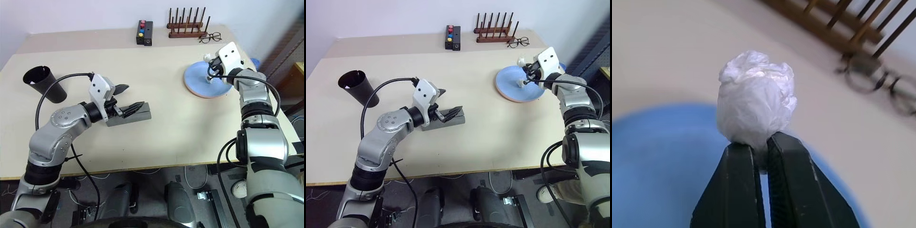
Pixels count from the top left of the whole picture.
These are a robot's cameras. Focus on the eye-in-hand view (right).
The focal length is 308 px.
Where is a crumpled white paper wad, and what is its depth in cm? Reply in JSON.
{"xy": [756, 98], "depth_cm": 9.0}
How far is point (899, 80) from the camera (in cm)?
46.1
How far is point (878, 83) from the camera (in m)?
0.42
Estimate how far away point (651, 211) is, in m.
0.17
